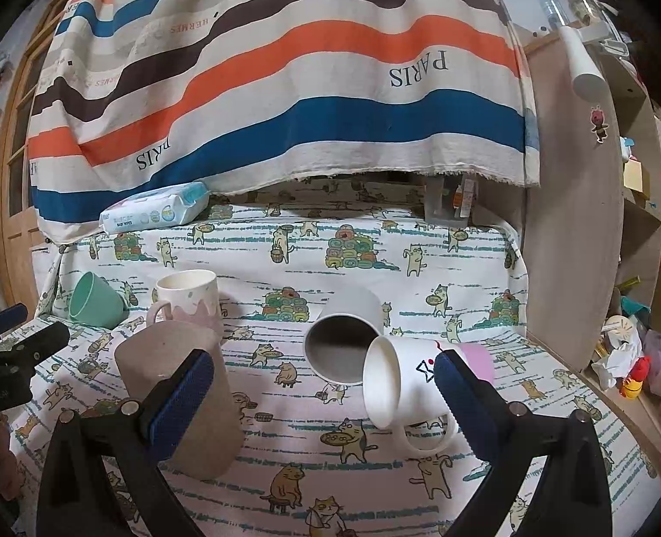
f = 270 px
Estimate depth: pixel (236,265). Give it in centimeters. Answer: 37.6
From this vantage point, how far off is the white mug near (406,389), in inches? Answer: 6.5
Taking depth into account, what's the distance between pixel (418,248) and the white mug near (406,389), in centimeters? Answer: 25.1
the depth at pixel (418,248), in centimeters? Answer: 37.7
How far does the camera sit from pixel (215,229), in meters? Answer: 0.368
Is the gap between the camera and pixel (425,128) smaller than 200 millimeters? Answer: no
